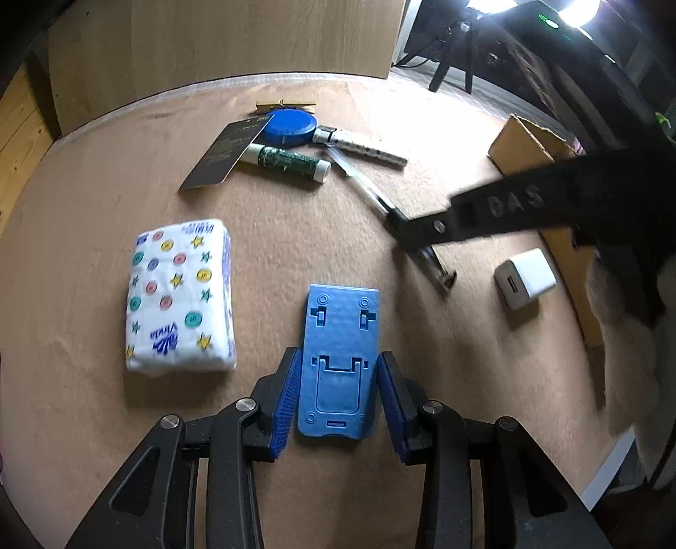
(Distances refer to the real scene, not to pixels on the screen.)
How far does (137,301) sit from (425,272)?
16.6 centimetres

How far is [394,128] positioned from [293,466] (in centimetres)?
29.6

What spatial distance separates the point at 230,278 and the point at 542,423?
239 mm

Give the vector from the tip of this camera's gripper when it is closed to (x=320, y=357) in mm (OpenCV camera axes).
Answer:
(-9, -1, -10)

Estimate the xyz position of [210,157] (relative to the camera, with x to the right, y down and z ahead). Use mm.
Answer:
(-102, -102, 168)

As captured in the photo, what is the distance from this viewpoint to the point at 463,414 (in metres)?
0.13

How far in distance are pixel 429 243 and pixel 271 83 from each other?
0.29 metres

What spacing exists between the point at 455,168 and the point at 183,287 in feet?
0.82

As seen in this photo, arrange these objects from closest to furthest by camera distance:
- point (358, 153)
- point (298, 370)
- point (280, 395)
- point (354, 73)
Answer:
point (280, 395) < point (298, 370) < point (358, 153) < point (354, 73)

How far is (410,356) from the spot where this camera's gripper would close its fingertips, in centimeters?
4.0

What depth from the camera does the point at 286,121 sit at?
0.19 m

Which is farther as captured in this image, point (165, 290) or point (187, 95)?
point (187, 95)

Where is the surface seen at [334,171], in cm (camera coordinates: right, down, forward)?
(-0.4, -8.9, 18.7)

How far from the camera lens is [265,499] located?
9.4cm

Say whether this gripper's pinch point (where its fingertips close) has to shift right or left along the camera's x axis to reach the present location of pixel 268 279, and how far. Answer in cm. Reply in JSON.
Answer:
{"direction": "left", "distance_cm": 4.0}

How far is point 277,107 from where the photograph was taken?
20.7 cm

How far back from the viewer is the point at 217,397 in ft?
0.37

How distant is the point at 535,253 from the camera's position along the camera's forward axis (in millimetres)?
162

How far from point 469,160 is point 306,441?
0.961ft

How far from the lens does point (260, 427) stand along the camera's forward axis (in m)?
0.07

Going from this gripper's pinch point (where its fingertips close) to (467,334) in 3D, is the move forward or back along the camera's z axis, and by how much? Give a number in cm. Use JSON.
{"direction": "forward", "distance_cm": 1.9}

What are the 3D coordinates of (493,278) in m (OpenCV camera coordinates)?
(0.115, -0.007, 0.172)

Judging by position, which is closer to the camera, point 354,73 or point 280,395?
point 280,395

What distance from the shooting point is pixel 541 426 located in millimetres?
129

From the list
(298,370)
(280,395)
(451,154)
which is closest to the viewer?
(280,395)

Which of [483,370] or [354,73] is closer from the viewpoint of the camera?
[483,370]

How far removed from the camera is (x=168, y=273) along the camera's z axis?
4.08 inches
